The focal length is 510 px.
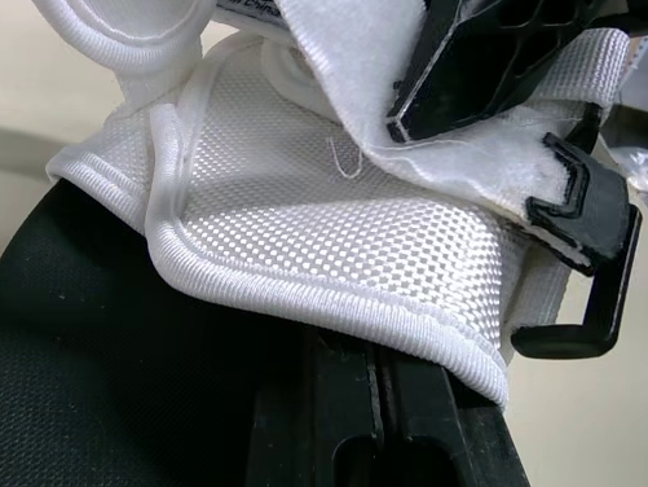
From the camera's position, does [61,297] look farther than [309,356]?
Yes

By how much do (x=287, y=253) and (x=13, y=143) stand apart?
0.12 meters

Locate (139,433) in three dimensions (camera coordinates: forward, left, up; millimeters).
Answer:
(87, 32, -33)

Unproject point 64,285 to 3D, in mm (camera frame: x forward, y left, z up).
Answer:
(102, 53, -9)

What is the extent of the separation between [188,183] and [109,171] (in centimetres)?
2.5

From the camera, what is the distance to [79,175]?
0.339 ft

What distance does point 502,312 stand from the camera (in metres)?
0.08

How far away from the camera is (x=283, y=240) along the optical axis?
7.8cm

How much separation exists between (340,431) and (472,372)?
0.02m

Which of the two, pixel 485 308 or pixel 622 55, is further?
pixel 622 55

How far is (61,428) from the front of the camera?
3.35 inches

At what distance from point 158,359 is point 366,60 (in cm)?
6.5

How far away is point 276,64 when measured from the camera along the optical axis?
0.351 ft

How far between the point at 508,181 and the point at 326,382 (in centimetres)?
4.6

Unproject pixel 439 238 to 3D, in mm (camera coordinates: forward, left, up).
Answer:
(77, -17, 1)

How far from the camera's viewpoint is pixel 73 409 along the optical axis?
0.287ft

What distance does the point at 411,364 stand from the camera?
6.4 cm

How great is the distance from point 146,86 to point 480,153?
0.07 m

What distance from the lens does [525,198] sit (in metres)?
0.08

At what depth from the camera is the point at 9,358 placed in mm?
91
